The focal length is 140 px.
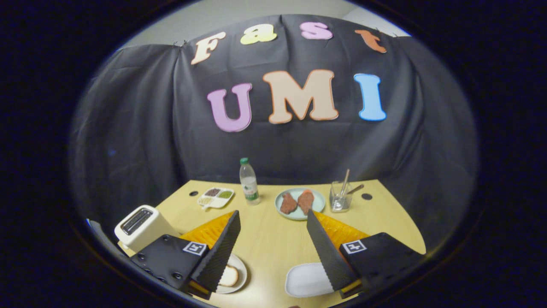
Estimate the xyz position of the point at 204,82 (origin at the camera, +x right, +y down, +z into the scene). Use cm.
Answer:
(-43.9, -53.7, 64.8)

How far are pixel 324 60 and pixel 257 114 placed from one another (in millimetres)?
494

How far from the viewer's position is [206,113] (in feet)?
2.38

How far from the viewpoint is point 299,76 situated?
1.872ft

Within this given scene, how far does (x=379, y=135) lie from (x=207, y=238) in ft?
2.67

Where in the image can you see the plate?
[242,273]

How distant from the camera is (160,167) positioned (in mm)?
674

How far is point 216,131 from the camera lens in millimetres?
762

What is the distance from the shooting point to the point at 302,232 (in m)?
0.39

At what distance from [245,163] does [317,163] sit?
0.40 m

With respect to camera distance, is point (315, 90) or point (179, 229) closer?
point (179, 229)

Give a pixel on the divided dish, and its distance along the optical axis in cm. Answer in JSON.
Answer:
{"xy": [216, 197], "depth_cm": 59.9}

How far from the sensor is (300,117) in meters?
0.66

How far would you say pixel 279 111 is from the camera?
66.1 centimetres

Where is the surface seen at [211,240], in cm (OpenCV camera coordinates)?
(-4.9, 6.9, 8.0)

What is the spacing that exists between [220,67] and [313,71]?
528 millimetres

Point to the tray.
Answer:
[305, 280]

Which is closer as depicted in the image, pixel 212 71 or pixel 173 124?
pixel 212 71

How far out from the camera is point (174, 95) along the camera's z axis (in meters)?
0.68

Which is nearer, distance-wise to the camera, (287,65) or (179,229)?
(179,229)
